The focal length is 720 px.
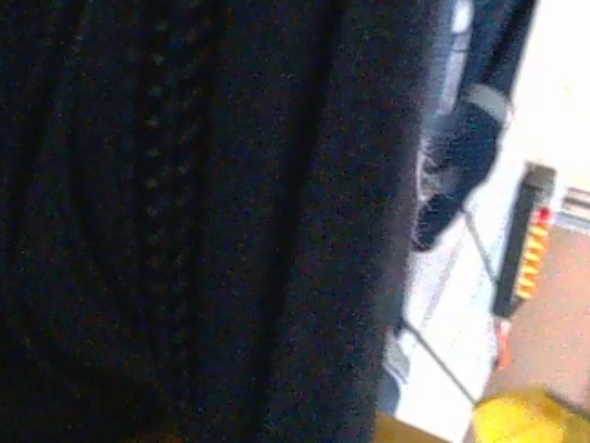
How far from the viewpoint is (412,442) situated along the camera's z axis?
0.080 meters

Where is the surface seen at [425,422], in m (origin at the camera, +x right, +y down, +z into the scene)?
(0.113, 0.175, 0.655)

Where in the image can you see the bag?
(31, 278)

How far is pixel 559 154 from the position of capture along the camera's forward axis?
2.563 ft

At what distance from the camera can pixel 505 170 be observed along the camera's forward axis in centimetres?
62.0

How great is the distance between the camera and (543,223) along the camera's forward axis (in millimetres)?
713

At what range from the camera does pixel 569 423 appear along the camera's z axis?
1.002 feet

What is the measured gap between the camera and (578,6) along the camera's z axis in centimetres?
59.4

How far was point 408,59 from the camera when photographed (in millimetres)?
63

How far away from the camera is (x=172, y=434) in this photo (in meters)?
0.080

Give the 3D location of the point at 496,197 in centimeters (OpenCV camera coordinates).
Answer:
(17.0, -2.1, 62.3)
